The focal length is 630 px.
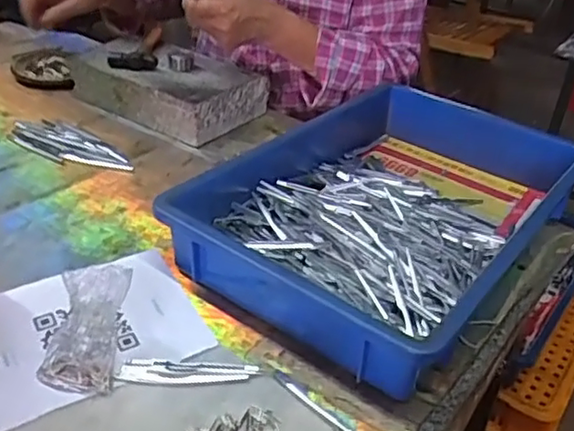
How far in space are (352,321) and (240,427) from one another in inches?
4.42

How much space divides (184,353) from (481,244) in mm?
307

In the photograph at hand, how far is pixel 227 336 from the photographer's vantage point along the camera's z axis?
0.538 m

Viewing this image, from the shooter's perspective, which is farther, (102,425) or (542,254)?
(542,254)

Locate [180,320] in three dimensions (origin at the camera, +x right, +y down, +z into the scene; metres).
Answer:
(-0.091, 0.090, 0.547)

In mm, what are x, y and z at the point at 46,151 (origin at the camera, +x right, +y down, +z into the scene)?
(-283, -76, 760)

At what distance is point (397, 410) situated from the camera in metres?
0.484

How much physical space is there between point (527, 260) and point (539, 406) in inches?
11.77

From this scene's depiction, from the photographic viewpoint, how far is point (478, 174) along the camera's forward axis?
0.759 m

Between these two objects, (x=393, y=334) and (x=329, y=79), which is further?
(x=329, y=79)

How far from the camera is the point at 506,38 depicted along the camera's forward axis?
1673mm

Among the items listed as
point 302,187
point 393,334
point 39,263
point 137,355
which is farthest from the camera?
point 302,187

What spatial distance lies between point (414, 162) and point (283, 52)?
0.235 m

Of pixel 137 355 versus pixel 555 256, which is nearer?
pixel 137 355

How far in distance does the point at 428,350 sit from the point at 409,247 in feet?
0.567

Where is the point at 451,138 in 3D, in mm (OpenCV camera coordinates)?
(207, -97, 786)

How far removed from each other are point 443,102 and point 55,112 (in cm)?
49.9

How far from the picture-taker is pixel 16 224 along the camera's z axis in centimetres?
64.2

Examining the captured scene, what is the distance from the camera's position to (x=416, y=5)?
820 mm

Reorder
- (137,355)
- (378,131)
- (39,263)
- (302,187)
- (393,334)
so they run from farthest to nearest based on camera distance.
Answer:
(378,131) > (302,187) > (39,263) > (137,355) > (393,334)

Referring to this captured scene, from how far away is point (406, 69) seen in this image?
865 mm

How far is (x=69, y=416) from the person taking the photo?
1.525 ft

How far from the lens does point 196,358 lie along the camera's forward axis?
51.1 cm
